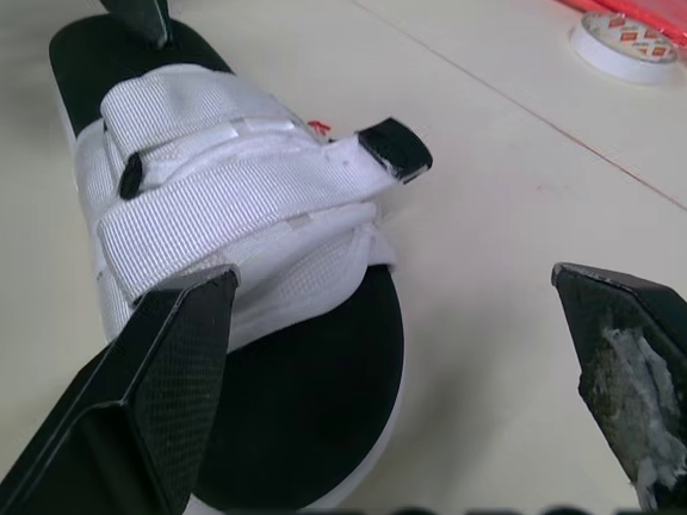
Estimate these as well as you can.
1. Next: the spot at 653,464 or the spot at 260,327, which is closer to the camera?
the spot at 653,464
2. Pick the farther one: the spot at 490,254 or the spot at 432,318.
the spot at 490,254
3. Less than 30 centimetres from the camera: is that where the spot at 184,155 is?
yes
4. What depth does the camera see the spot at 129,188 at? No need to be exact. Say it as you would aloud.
thirteen centimetres
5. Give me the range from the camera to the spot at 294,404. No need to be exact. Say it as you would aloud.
thirteen centimetres
